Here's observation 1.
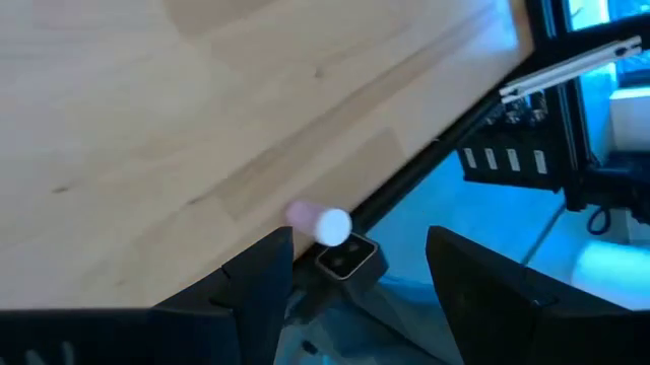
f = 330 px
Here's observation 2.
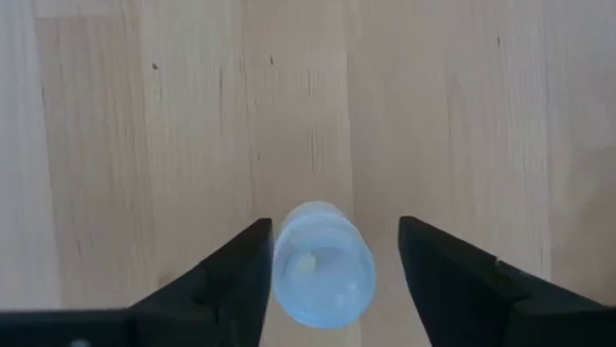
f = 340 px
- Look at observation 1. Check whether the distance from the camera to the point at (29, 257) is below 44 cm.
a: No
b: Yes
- b: Yes
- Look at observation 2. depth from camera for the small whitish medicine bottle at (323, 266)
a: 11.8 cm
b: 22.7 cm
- a: 11.8 cm
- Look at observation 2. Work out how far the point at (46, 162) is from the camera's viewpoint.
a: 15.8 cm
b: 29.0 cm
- a: 15.8 cm
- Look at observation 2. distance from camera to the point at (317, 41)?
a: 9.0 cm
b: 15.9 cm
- b: 15.9 cm
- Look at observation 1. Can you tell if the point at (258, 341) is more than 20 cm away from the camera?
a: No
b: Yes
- a: No
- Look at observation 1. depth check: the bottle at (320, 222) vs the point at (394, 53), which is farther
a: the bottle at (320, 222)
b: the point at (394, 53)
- b: the point at (394, 53)
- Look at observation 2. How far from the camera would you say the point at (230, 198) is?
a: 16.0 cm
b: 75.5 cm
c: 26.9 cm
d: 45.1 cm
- a: 16.0 cm
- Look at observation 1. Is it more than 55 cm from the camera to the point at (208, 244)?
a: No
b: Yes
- a: No
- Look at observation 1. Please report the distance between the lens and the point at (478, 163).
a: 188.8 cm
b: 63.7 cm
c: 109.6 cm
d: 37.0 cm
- b: 63.7 cm
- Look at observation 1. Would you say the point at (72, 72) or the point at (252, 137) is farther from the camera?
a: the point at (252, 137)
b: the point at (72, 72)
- a: the point at (252, 137)
